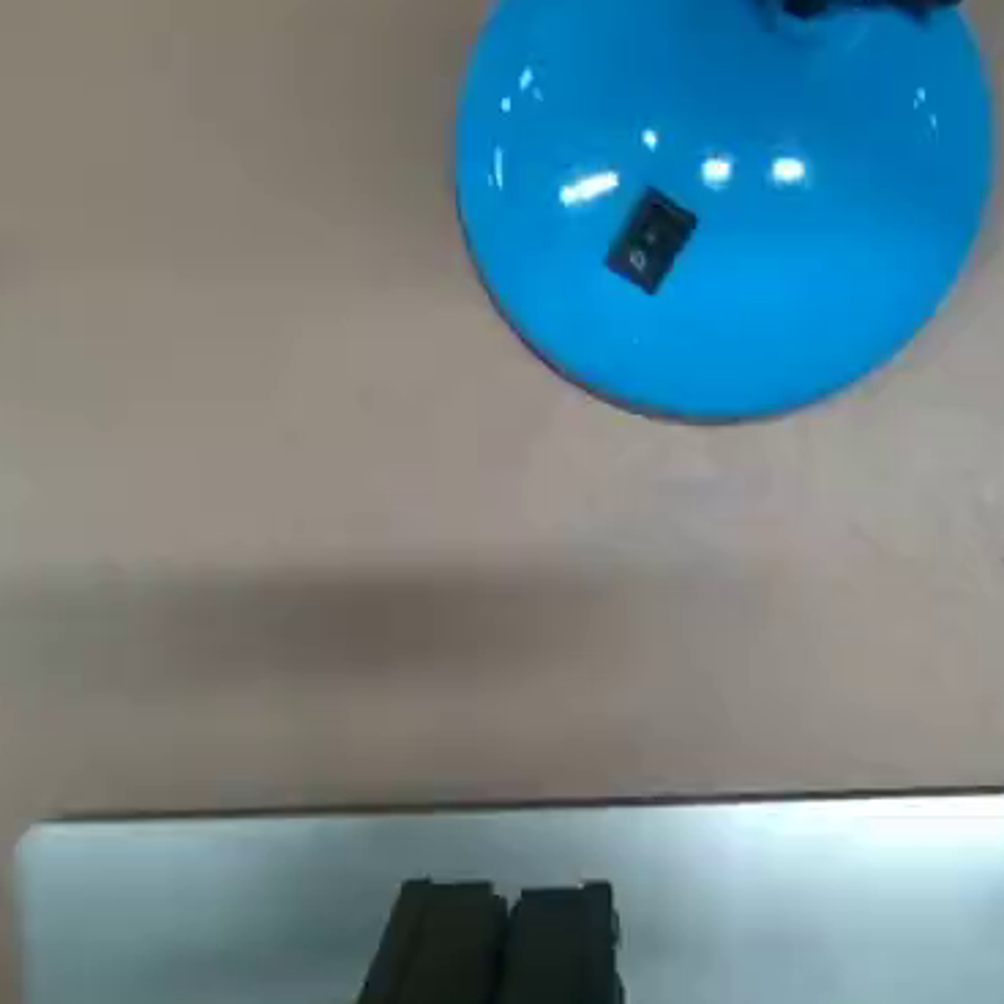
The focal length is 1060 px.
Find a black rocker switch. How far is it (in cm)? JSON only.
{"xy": [645, 241], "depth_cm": 25.1}
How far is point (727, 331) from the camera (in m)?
0.27
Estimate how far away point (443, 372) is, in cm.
28.6
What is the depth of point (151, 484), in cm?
29.1
